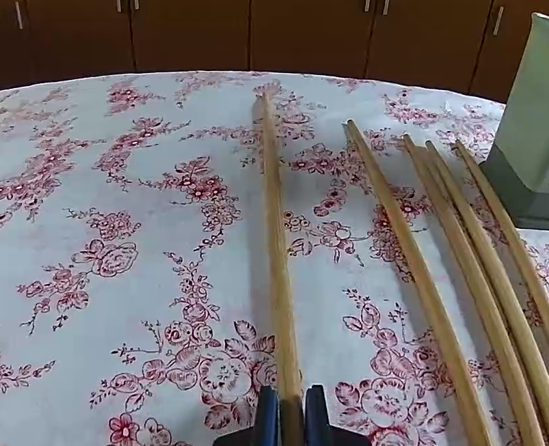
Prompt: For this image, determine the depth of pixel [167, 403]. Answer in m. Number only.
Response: 0.119

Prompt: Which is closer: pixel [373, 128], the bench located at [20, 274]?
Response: bench located at [20, 274]

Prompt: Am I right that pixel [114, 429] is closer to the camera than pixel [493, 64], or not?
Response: yes

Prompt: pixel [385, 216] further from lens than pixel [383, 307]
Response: yes

